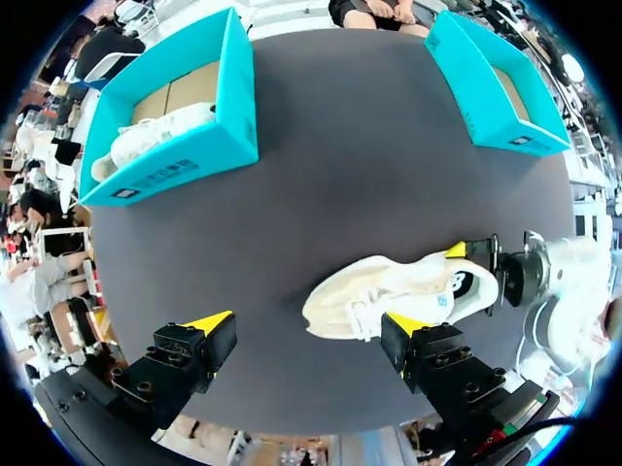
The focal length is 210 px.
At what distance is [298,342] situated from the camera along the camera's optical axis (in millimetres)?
323

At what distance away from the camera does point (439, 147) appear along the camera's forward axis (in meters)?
0.286

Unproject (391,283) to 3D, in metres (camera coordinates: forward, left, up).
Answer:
(0.241, -0.103, -0.059)

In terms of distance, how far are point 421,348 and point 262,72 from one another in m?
0.453

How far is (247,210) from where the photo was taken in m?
0.315

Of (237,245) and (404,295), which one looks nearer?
(404,295)

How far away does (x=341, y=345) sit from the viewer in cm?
31.8

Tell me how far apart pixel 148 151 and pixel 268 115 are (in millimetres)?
207

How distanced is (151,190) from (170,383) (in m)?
0.383

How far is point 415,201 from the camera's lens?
29.7 cm

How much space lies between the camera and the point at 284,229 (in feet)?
1.026

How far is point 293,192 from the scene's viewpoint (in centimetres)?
30.8

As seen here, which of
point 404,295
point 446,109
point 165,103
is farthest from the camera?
point 165,103

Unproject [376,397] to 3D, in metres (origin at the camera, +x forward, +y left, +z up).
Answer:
(0.321, -0.143, -0.340)

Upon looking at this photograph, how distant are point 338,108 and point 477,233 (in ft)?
1.112

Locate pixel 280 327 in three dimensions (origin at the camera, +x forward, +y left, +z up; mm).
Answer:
(323, 49, -153)

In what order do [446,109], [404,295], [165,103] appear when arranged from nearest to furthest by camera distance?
[404,295]
[446,109]
[165,103]

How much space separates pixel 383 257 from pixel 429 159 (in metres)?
0.188

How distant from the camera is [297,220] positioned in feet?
1.019

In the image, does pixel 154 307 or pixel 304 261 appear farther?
pixel 154 307

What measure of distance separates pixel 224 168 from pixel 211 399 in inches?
20.97

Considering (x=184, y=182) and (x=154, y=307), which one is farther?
(x=154, y=307)

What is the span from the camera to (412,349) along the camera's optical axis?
70mm
